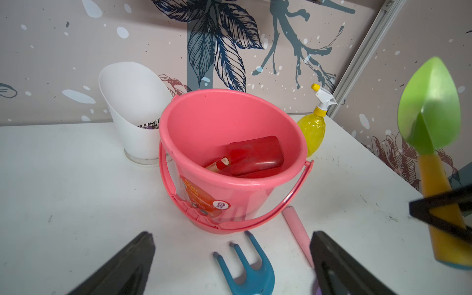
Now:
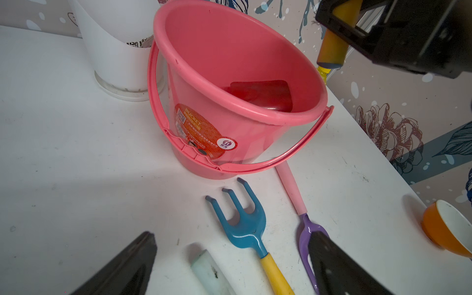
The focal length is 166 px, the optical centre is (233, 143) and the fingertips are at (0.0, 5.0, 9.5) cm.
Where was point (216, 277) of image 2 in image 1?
out of view
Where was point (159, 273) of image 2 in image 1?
out of view
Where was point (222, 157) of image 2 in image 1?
[223, 214]
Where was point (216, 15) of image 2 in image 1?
[212, 97]
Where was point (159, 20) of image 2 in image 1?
[163, 119]
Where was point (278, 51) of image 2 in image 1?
[266, 113]
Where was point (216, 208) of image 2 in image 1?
[223, 266]
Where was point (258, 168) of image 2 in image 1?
[254, 224]
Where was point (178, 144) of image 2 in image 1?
[183, 207]
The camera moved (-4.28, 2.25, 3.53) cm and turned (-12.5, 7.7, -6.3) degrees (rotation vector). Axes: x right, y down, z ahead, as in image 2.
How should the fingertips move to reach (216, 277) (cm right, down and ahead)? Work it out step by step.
Same point in image 1: out of view, so can't triangulate
Depth by eye: about 19.3 cm
Right of the camera: about -2.0 cm
Down from the camera: about 14.5 cm
From the fingertips = (right, down, depth) - fingertips = (-2.0, 14.5, 19.3) - (0.0, 5.0, 9.5) = (-2.0, 9.5, 9.8) cm
Would closing now pinch that exact spot? no
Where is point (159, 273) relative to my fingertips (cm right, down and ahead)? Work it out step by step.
Same point in image 1: out of view, so can't triangulate
Depth by eye: about 19.4 cm
Right of the camera: about -8.6 cm
Down from the camera: about 14.3 cm
From the fingertips = (right, down, depth) - fingertips = (-8.6, 14.3, 19.4) - (0.0, 5.0, 9.5) = (-8.6, 9.3, 9.9) cm
Would closing now pinch that exact spot? no
